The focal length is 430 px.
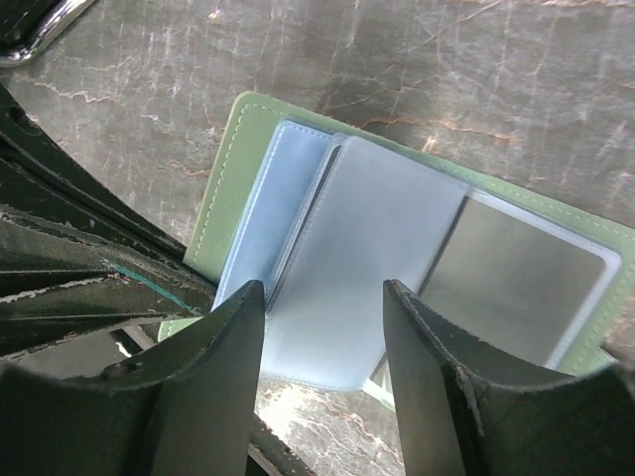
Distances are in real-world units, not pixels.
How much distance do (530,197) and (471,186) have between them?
0.069ft

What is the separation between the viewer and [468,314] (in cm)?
16.6

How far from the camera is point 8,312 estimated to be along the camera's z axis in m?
0.136

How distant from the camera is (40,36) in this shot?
0.277 meters

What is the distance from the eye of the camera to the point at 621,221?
0.140 metres

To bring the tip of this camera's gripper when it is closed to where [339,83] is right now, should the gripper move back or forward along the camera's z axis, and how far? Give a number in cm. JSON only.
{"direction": "forward", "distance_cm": 3.8}

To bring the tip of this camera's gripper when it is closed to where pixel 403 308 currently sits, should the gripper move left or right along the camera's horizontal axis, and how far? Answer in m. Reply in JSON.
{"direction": "right", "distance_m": 0.020}

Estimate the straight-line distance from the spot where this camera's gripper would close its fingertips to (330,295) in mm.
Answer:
5

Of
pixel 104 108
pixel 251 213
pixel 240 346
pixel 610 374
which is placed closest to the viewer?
pixel 610 374

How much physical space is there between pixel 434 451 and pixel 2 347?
0.435 feet

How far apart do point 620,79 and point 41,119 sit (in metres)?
0.330

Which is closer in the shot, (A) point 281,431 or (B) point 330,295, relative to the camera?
(B) point 330,295

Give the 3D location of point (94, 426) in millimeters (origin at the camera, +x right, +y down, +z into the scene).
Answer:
(-24, 20, 46)

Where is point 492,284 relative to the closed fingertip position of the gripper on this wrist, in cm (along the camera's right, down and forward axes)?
(6.4, 0.0, 1.1)

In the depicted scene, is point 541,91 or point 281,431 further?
point 281,431

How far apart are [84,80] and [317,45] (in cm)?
16.6

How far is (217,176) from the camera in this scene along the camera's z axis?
0.139 metres

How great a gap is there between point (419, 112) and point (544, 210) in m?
0.061

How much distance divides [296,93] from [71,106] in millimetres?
170

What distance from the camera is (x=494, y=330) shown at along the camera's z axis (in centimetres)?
16.1

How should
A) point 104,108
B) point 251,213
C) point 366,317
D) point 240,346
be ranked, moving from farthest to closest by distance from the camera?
1. point 104,108
2. point 366,317
3. point 251,213
4. point 240,346

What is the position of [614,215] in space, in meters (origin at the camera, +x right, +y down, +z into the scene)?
(0.100, -0.008, 0.141)

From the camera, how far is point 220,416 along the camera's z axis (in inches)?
3.29

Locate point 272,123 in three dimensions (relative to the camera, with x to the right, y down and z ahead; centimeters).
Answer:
(-1.4, -3.5, 13.2)

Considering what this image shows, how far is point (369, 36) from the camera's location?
17.9 centimetres

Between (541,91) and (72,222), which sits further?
(541,91)

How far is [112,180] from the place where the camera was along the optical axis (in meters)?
0.263
